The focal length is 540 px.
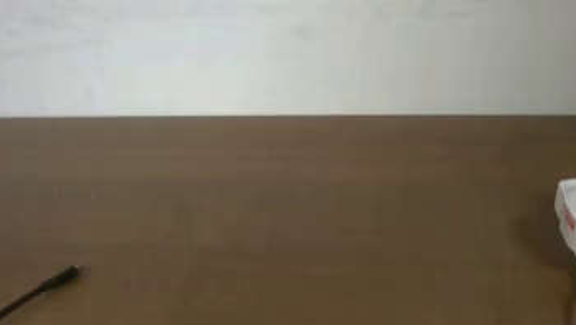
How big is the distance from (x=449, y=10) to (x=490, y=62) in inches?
2.89

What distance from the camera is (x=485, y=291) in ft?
1.141

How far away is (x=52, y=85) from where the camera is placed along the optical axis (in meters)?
0.670

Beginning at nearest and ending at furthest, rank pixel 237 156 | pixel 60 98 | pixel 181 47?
pixel 237 156 < pixel 181 47 < pixel 60 98

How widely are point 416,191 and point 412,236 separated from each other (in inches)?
2.64

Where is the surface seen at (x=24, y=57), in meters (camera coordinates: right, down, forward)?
(-0.311, -0.124, 0.659)

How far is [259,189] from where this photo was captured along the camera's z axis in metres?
0.493

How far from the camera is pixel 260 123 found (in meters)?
0.624

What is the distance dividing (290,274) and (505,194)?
0.667 feet

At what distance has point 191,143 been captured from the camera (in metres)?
0.593

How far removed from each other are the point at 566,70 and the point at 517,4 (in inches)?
3.68

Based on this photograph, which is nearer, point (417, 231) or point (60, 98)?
point (417, 231)

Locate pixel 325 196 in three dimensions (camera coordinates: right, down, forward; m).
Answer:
(0.034, 0.030, 0.474)

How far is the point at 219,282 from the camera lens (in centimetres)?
38.2

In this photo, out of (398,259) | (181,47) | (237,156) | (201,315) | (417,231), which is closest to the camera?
(201,315)

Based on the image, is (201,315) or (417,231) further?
(417,231)

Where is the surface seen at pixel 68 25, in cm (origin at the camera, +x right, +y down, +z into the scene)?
(-24.7, -15.4, 63.0)

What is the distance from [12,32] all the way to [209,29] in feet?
0.774

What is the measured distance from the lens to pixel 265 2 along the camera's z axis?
0.582 meters

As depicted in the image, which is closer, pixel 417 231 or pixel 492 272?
pixel 492 272

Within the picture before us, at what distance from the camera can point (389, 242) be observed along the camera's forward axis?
404 millimetres

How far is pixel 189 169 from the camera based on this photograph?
53.8 centimetres

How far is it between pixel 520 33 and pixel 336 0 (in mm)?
196
